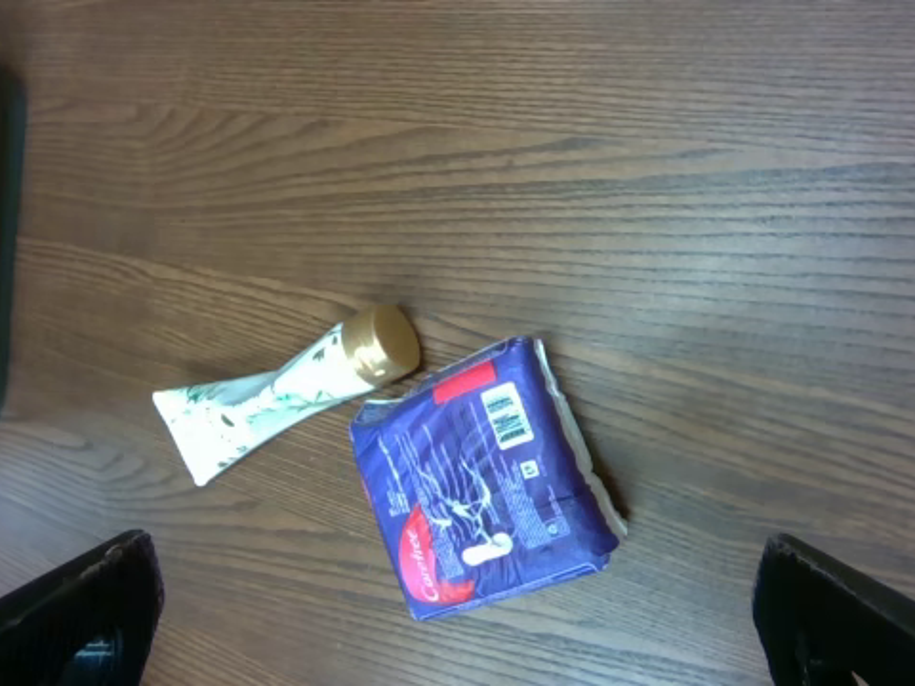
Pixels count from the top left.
> Which direction, left or right, aligns the end effector with the purple pack at (500, 521)?
In the photo, the purple pack at (500, 521) is found to the right of the gripper.
> Report the distance the purple pack at (500, 521) lies ahead of the fingertips along the gripper's heading. Roughly is fine.
Moving straight along its axis, the tool tip reaches the level of the purple pack at (500, 521) after 187 millimeters.
